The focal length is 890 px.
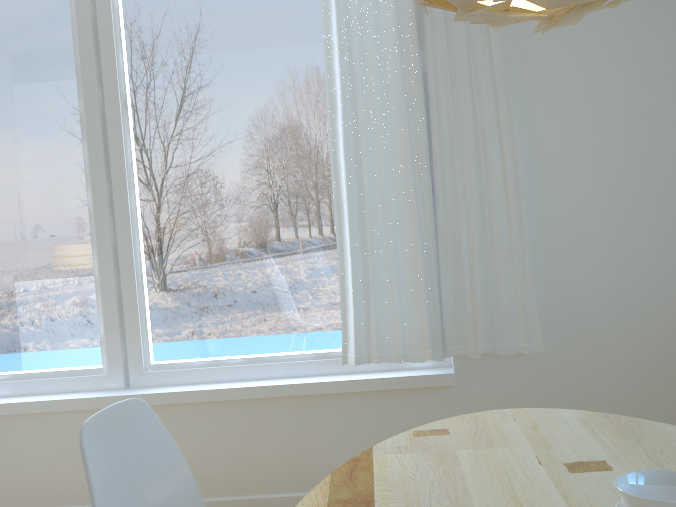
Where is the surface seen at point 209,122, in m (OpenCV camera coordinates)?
(-0.54, -0.55, 3.66)

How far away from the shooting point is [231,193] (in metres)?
3.69

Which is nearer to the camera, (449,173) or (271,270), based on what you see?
(449,173)

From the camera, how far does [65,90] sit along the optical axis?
12.0ft

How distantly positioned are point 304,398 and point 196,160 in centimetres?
108

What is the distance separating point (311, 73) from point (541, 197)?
1.06 metres

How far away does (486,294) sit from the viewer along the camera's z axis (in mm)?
3506

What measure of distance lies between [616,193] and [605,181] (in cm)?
6

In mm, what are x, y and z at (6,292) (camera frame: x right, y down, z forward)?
(-1421, 167, 3764)

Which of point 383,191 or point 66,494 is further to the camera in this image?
point 66,494

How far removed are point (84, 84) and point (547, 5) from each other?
2803 mm

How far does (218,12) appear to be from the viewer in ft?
11.9

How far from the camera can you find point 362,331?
11.6 ft

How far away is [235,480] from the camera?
12.2 ft

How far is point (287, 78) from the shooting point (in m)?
3.63

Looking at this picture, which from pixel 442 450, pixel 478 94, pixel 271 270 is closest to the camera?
pixel 442 450

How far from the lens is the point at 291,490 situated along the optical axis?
3720 millimetres

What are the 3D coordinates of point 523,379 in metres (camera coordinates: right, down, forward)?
(0.75, 0.50, 3.64)

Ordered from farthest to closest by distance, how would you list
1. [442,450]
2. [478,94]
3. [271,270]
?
[271,270], [478,94], [442,450]

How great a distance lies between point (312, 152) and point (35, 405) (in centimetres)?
155

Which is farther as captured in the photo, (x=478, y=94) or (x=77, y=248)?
(x=77, y=248)

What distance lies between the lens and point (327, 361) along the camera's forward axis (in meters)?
3.72

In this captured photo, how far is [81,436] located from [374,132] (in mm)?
1887
